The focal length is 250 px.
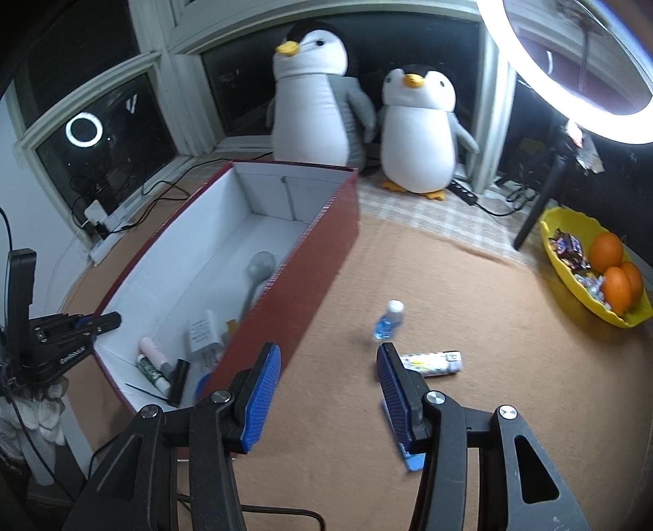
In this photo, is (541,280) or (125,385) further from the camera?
(541,280)

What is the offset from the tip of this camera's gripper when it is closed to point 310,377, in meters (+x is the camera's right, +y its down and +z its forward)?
(-0.018, 0.055, 0.105)

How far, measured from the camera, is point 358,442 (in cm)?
19.3

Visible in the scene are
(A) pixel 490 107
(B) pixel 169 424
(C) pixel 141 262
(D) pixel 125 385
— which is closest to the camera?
(B) pixel 169 424

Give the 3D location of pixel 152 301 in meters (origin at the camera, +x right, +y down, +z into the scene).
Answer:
(-0.220, 0.022, 0.261)

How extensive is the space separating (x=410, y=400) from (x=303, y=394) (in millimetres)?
172

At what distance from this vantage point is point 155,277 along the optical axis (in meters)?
0.257

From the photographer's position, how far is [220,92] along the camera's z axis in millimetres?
488

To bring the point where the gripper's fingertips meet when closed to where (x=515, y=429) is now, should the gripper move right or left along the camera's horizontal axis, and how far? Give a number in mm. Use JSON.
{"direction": "right", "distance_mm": 57}

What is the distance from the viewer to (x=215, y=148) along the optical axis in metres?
0.611

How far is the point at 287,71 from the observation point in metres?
0.283

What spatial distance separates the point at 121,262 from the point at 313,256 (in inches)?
17.30

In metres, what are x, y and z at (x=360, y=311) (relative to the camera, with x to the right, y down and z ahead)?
(0.036, 0.029, 0.270)

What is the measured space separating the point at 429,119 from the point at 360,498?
0.443 m

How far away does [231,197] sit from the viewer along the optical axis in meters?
0.335

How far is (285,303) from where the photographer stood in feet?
0.657

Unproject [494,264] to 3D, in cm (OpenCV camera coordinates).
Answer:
(22.2, -2.6, 28.3)

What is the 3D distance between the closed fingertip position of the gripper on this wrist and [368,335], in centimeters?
13.1

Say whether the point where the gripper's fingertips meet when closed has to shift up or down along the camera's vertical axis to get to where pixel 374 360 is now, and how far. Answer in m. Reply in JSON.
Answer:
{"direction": "down", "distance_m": 0.038}

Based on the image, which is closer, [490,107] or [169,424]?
[169,424]

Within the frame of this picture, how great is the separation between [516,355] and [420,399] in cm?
22.7

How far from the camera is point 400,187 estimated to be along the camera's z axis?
381 millimetres

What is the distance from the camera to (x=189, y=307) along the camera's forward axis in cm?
29.6

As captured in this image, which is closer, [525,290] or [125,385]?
[125,385]

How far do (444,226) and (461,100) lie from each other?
23.7 cm

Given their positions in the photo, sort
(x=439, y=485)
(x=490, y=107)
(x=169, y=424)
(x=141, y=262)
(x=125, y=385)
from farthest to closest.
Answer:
(x=490, y=107)
(x=141, y=262)
(x=125, y=385)
(x=169, y=424)
(x=439, y=485)

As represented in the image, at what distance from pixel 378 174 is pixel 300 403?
1.291 ft
